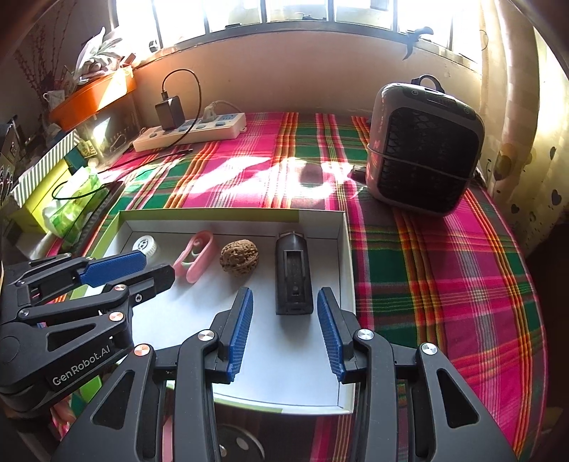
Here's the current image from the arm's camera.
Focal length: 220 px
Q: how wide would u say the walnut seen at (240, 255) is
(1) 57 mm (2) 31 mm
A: (2)
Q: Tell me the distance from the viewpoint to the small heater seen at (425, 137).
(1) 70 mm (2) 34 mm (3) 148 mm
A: (3)
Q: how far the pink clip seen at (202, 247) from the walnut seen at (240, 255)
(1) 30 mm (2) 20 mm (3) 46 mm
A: (3)
